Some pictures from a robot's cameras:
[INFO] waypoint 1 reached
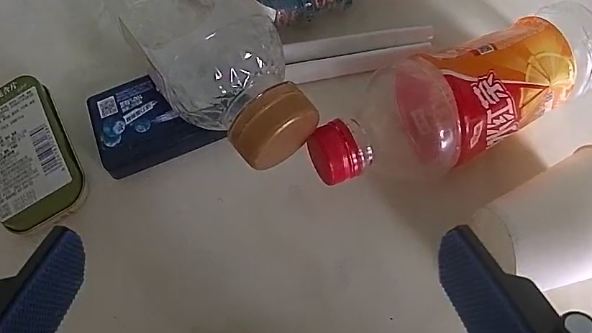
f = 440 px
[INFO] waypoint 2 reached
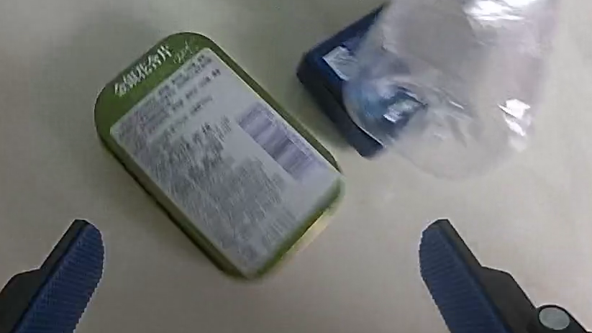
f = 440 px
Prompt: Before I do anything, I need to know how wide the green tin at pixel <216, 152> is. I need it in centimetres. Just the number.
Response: 5.9

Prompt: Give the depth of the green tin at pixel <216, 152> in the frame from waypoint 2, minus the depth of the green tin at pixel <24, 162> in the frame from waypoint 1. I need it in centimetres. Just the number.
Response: -6.0

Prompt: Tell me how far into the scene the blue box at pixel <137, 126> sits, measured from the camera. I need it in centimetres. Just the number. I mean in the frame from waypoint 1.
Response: 23.4

